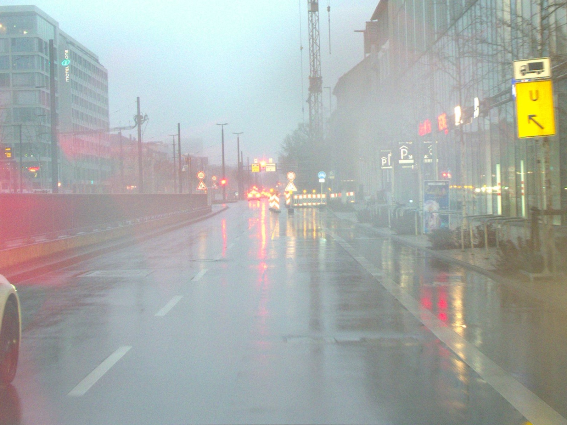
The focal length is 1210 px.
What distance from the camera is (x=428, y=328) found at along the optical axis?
64.7 ft

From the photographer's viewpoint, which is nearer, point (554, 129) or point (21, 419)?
point (21, 419)

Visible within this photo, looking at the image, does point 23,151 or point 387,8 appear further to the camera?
point 23,151

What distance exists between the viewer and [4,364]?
8980 mm

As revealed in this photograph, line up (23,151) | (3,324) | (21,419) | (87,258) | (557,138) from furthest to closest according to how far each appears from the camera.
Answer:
(23,151), (87,258), (557,138), (3,324), (21,419)

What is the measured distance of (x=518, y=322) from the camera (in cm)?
1954

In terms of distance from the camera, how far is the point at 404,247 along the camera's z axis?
1983cm

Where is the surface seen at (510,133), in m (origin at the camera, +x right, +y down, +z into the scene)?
(3.64, -1.26, 19.50)

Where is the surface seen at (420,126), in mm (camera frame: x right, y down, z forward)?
(2213, -1389, 19676)

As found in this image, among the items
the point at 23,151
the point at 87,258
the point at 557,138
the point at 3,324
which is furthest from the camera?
the point at 23,151

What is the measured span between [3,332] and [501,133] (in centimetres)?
1226

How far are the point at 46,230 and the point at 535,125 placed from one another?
35.4 ft

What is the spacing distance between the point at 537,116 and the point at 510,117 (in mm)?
437

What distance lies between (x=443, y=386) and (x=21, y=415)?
12337 millimetres

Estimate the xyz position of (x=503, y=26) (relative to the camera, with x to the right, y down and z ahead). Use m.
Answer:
(3.51, -2.95, 19.41)

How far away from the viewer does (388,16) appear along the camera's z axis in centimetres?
1965

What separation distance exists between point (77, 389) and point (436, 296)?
36.8 feet

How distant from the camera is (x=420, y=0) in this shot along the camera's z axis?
1947 cm

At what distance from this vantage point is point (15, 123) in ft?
171

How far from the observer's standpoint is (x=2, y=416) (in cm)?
797

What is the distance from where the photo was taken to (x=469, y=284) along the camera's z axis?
19617 mm

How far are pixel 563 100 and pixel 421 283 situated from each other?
12.2 feet
